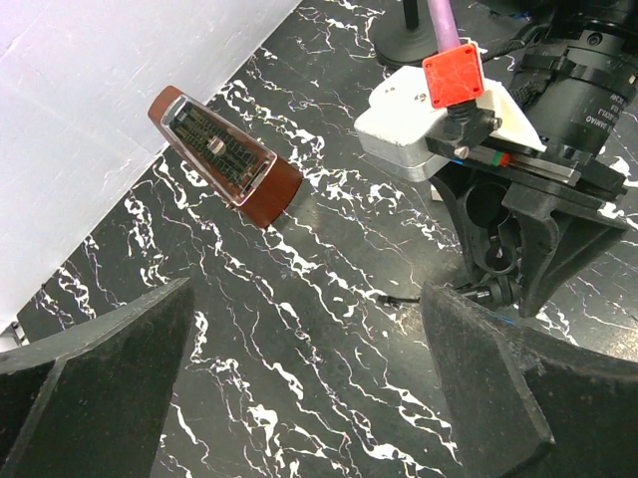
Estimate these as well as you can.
### Which way is the brown wooden metronome @ 257,183, left or right of the gripper jaws?
left

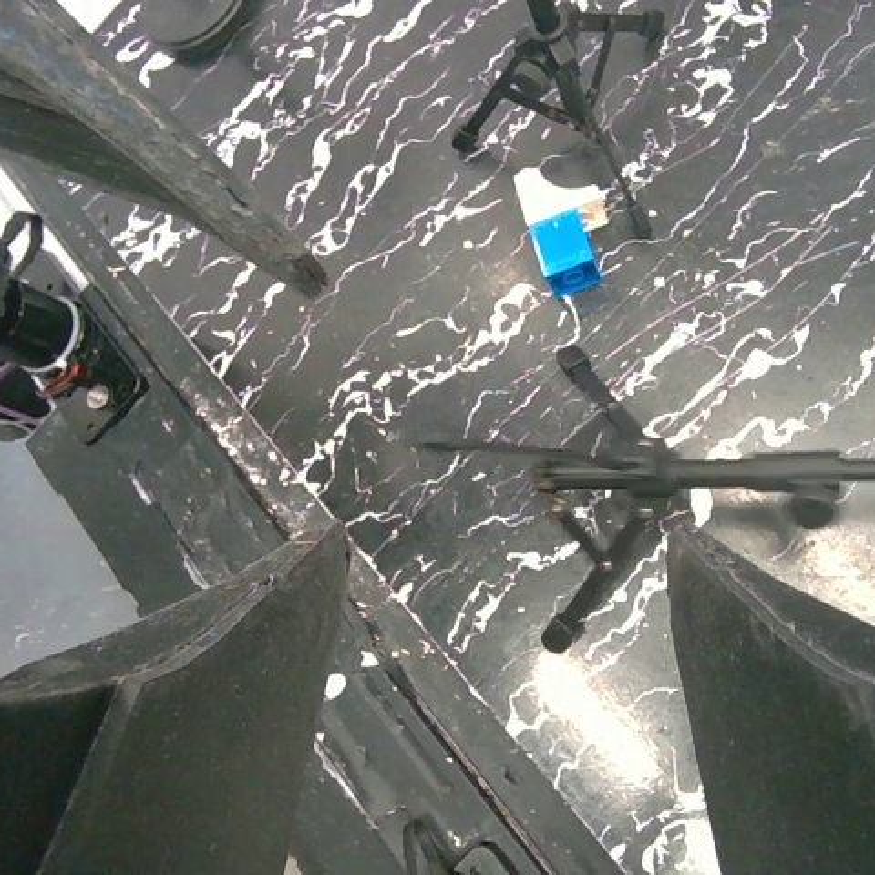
### Which way is the tripod @ 544,62, left or right of the gripper jaws?
right

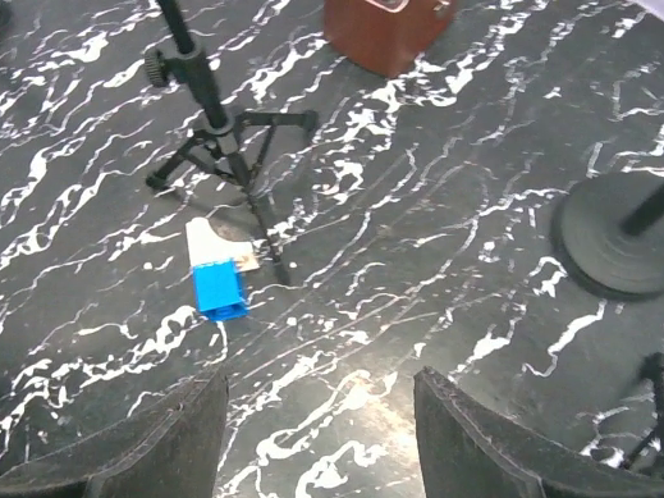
### Which way is the brown wooden metronome @ 381,35, left or right of the gripper jaws?
right

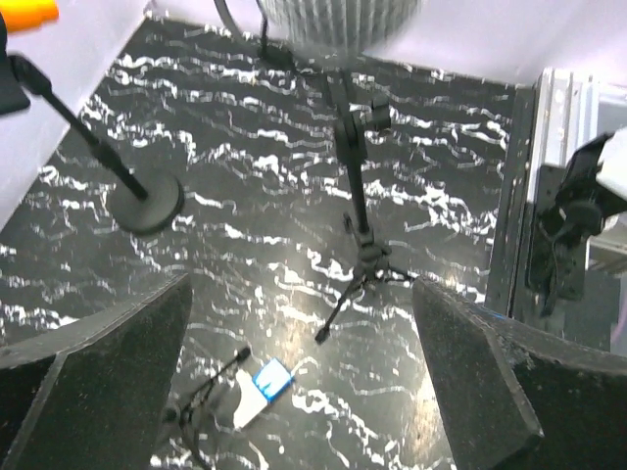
### Which way is the orange microphone @ 23,15, left or right of the gripper jaws?
left

